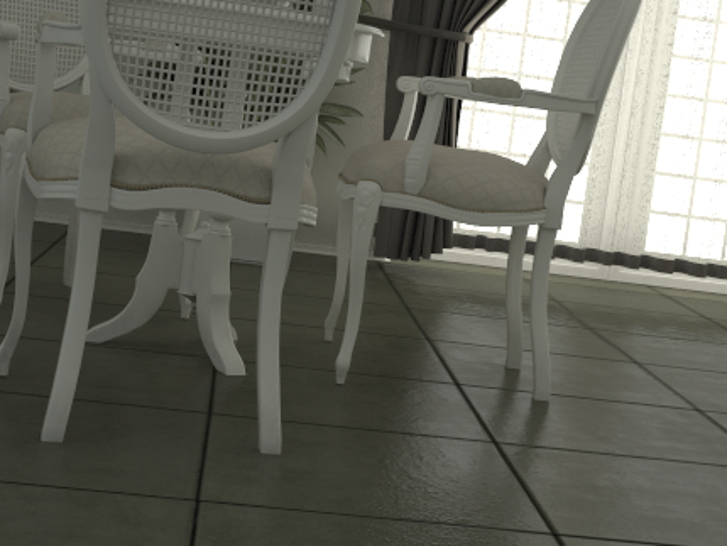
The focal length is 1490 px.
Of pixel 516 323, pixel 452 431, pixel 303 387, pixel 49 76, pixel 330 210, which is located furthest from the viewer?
pixel 330 210

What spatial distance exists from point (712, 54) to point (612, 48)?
9.05 ft

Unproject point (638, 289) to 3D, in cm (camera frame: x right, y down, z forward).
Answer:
(115, 7, 621)

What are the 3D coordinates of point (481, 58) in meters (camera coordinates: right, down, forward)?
(0.47, -0.86, 5.94)

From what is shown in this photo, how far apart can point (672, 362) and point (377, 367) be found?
3.61 ft

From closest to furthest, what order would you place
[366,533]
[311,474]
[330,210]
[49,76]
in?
[366,533]
[311,474]
[49,76]
[330,210]

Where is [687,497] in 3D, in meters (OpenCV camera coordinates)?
(0.61, 0.42, 2.82)

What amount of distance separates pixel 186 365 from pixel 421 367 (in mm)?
657

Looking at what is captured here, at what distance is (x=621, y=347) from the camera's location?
4582 mm

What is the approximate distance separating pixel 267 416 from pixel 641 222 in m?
3.56

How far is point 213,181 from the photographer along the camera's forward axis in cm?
270

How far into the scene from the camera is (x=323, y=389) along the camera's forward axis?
134 inches

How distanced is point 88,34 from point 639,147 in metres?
3.87

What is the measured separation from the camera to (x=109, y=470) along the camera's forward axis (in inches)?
99.5

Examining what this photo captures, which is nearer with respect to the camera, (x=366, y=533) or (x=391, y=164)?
(x=366, y=533)

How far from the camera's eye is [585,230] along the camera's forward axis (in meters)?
6.02

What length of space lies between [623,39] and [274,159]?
1.12 meters

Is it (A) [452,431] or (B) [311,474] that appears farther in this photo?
(A) [452,431]

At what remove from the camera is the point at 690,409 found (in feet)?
12.2

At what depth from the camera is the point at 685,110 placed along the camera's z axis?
600cm

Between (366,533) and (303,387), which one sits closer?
(366,533)

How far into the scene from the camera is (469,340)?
171 inches

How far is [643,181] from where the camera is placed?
603 cm
